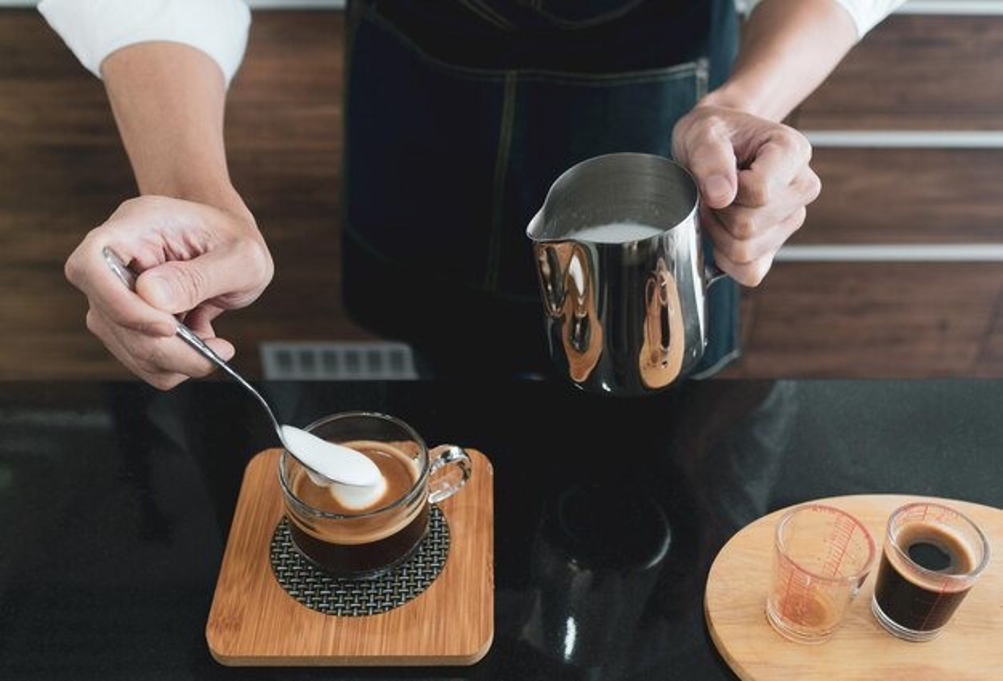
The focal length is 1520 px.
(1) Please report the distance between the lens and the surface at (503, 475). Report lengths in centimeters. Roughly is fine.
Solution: roughly 85 centimetres
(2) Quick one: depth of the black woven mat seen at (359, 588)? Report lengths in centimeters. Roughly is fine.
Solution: roughly 77 centimetres
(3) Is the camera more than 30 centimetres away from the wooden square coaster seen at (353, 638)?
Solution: yes
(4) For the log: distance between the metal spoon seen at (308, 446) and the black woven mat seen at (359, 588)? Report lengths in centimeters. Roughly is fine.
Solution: roughly 8 centimetres
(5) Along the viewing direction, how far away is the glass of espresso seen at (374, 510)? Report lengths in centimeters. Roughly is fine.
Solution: roughly 74 centimetres
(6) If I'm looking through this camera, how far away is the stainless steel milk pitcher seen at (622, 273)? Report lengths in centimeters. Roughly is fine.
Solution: roughly 71 centimetres
